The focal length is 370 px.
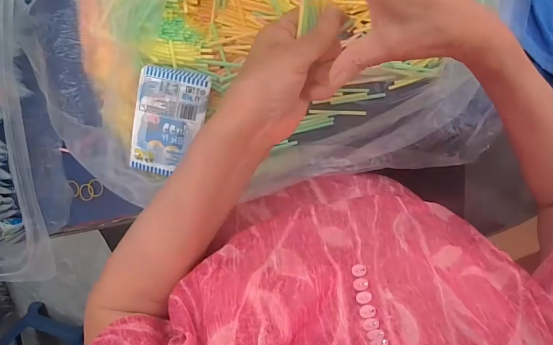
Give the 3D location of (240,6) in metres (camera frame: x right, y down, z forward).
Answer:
(-0.039, -0.175, 0.358)

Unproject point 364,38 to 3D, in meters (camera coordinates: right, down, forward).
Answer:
(0.064, -0.094, 0.243)

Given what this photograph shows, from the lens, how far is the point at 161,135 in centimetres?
35.4

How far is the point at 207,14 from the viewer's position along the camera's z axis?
1.207ft

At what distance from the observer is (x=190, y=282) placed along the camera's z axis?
28.3 cm

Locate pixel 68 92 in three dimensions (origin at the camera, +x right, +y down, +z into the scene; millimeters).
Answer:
(-209, -73, 318)

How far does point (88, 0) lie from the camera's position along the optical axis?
0.32 meters

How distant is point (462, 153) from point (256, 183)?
24.1 centimetres

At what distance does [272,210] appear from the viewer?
345 millimetres

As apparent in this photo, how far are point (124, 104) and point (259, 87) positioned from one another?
0.18 metres

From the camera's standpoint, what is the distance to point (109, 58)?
1.099 ft

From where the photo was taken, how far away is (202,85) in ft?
1.14

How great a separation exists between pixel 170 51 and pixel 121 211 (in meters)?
0.19

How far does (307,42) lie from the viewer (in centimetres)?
26.4

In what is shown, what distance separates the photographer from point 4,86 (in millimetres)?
258
